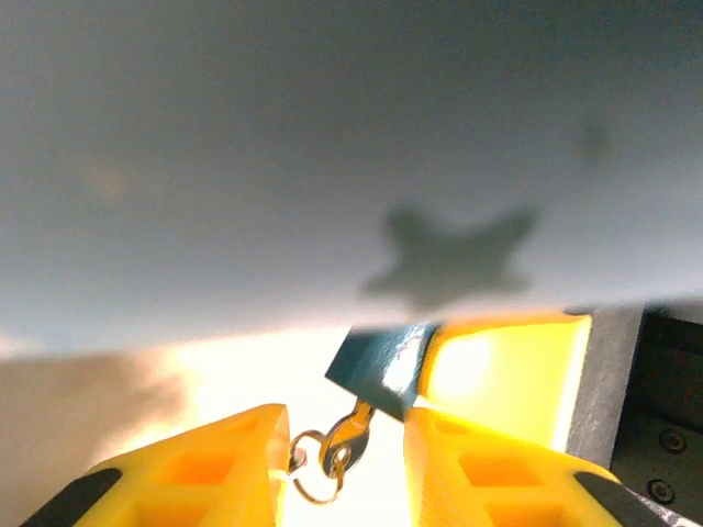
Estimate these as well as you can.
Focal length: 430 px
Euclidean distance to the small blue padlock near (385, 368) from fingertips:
0.02 m.
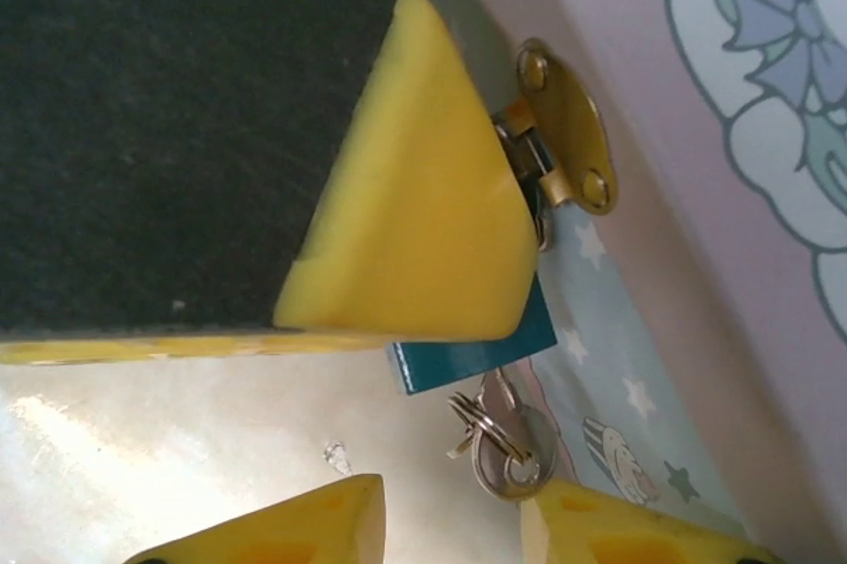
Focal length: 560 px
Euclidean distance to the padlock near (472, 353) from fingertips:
0.03 m.
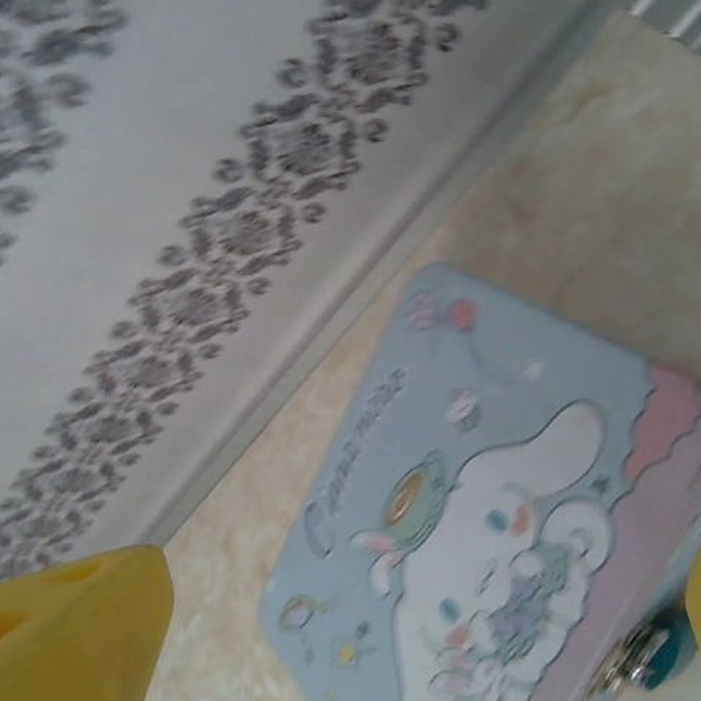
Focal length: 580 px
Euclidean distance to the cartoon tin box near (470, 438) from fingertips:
0.11 m.
